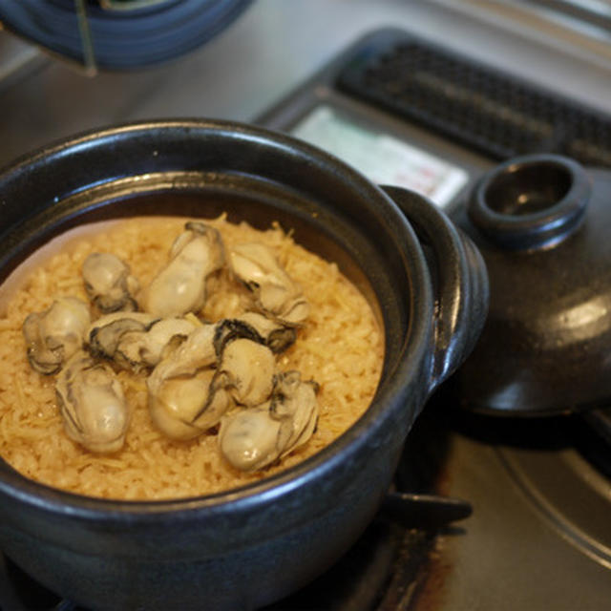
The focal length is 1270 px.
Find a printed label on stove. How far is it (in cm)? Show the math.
Position in the image: (381, 155)
Endpoints: (299, 122), (459, 189)
Size in the image = √((459 − 299)² + (189 − 122)²) = 173 px
Actual size ≈ 11.0 cm
Depth = focal length × actual size ÷ size in the image = 1270 × 11.0 ÷ 173 = 80.8 cm
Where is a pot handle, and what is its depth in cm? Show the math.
Position in the image: (449, 281)
Endpoints: (426, 199), (464, 359)
Size in the image = √((464 − 426)² + (359 − 199)²) = 164 px
Actual size ≈ 6.9 cm
Depth = focal length × actual size ÷ size in the image = 1270 × 6.9 ÷ 164 = 53.4 cm
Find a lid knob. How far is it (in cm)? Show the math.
Position in the image: (531, 201)
Endpoints: (470, 219), (590, 184)
Size in the image = √((590 − 470)² + (219 − 184)²) = 125 px
Actual size ≈ 6.2 cm
Depth = focal length × actual size ÷ size in the image = 1270 × 6.2 ÷ 125 = 63.0 cm
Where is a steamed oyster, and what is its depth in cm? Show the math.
Position in the image: (187, 388)
Endpoints: (177, 438), (203, 325)
Size in the image = √((203 − 177)² + (438 − 325)²) = 116 px
Actual size ≈ 4.7 cm
Depth = focal length × actual size ÷ size in the image = 1270 × 4.7 ÷ 116 = 51.5 cm
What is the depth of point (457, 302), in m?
0.522
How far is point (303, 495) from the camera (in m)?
0.468
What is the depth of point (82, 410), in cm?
50.7
